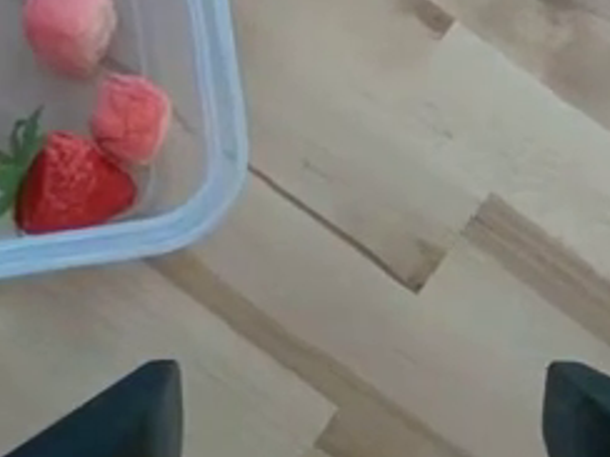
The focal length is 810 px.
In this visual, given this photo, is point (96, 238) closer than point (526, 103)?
Yes

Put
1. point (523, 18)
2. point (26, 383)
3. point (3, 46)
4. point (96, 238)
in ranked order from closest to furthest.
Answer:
point (96, 238)
point (26, 383)
point (3, 46)
point (523, 18)

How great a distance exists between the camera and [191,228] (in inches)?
7.55

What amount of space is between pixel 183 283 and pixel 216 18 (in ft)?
0.29

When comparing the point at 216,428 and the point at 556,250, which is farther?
the point at 556,250

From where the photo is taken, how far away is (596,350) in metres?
0.27

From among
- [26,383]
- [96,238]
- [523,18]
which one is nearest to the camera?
[96,238]

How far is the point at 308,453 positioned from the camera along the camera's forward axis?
24.8 cm

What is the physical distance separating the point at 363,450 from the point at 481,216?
86 mm

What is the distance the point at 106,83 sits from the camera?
248 mm

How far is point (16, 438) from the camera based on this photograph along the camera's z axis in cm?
24.1

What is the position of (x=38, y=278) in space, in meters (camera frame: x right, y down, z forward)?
(-0.082, 0.016, 0.252)

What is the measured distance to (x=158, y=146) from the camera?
0.827 ft

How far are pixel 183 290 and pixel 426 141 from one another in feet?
0.31

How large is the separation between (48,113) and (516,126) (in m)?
0.15

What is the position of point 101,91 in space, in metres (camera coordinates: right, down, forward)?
(-0.062, -0.042, 0.250)

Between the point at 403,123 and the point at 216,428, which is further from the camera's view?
the point at 403,123

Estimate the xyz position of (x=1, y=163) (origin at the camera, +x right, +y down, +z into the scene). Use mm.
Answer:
(-89, -19, 240)

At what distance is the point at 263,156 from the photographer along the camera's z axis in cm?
26.8

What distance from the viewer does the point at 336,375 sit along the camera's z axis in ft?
0.83

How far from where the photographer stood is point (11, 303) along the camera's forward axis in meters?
0.25

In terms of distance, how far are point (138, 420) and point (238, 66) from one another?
0.671ft

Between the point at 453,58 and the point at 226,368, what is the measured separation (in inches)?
5.13
